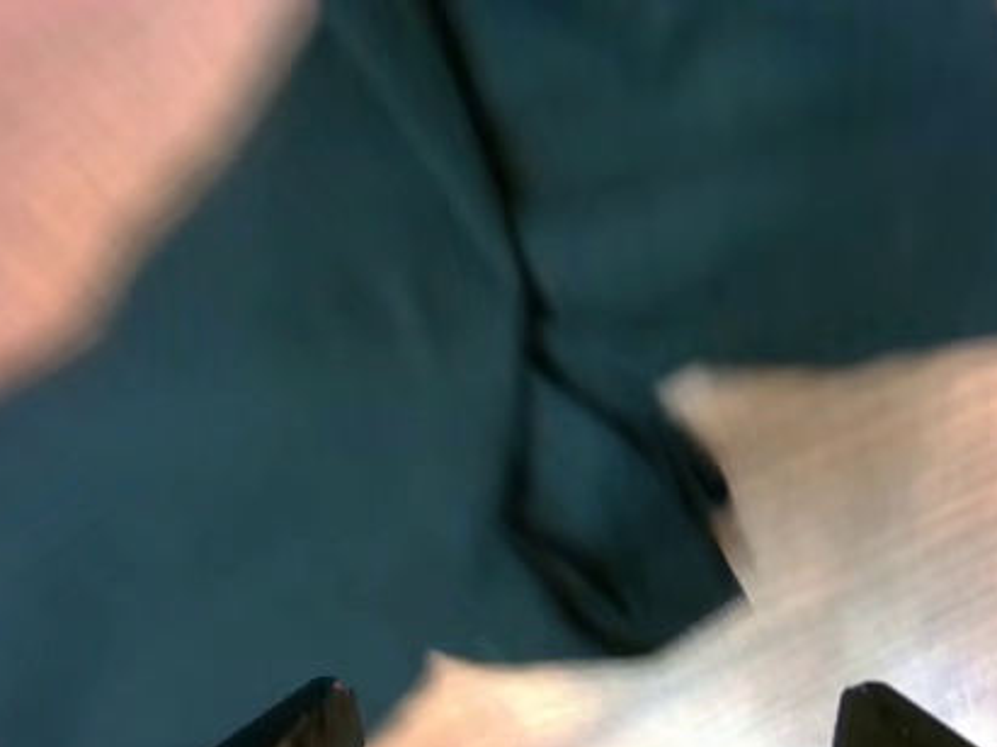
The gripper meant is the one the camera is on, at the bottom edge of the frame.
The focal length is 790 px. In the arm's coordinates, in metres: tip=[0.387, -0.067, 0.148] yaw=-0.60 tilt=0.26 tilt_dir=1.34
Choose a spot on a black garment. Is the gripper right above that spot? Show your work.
Black garment: pixel (355, 471)
Spot straight below the gripper: (644, 452)
Error right in the picture ≈ -0.096 m
Error up in the picture ≈ -0.009 m
Picture right, in the arm's axes = (cos(yaw), sin(yaw)) = (cos(-0.60), sin(-0.60)) = (0.825, -0.565)
Picture up, in the arm's axes = (-sin(yaw), cos(yaw)) = (0.565, 0.825)
Move = error right × picture right + error up × picture up = -0.096 × (0.825, -0.565) + (-0.009) × (0.565, 0.825) = (-0.084, 0.047) m
New position = tip + move = (0.387, -0.067) + (-0.084, 0.047) = (0.303, -0.020) m
Distance to move = √((-0.084)² + 0.047²) = 0.096 m
Lined up (within 0.02 m)? 0.096 ≥ 0.02, so no
